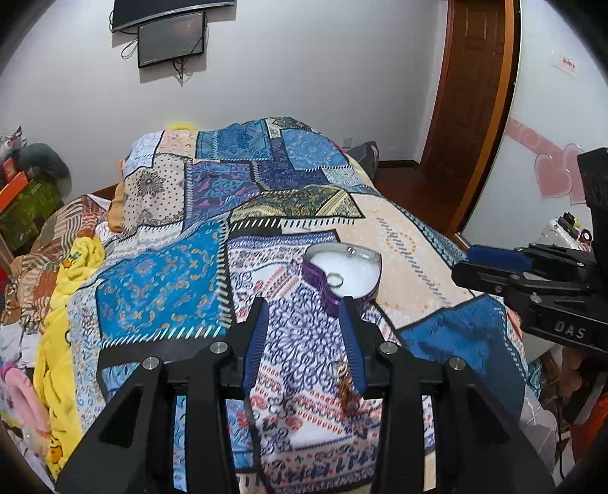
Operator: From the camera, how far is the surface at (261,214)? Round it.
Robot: Maybe 14 inches.
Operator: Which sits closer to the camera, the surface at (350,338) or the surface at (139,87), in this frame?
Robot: The surface at (350,338), it seems.
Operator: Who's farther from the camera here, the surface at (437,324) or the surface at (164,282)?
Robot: The surface at (164,282).
